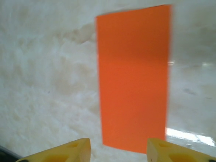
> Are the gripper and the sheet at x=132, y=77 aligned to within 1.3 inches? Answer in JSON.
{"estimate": true}
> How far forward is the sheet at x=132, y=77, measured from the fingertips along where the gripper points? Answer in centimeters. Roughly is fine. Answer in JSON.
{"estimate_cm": 11}
